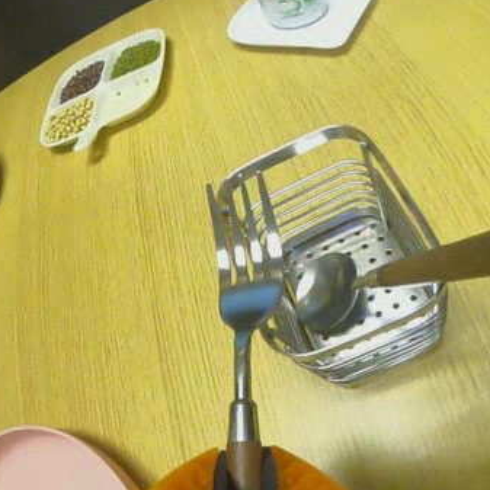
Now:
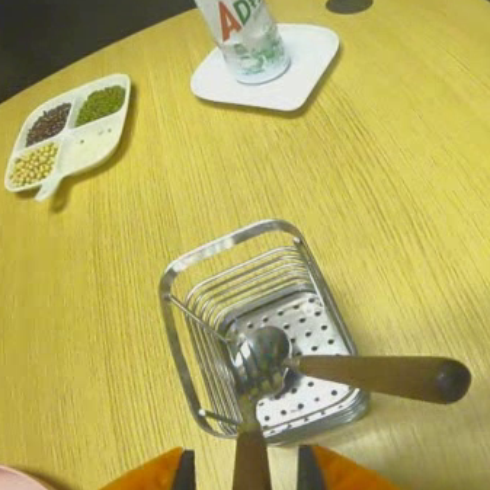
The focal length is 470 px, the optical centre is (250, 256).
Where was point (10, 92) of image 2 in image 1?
[42, 57]
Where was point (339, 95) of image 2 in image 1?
[381, 33]
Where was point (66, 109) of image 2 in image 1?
[99, 66]
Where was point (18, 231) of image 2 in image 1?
[55, 186]
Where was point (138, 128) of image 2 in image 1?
[176, 78]
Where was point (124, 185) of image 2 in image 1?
[165, 131]
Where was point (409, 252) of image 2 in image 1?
[471, 176]
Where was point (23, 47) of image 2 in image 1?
[52, 13]
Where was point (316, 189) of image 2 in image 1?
[368, 120]
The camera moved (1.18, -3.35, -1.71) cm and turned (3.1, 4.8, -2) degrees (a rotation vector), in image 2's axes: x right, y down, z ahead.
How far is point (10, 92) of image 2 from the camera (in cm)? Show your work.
Same point in image 1: (42, 57)
Lens distortion: too large to triangulate
Estimated depth ≈ 59.5 cm
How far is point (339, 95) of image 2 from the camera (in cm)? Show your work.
Same point in image 1: (381, 33)
Lens distortion: too large to triangulate
Estimated depth ≈ 38.1 cm
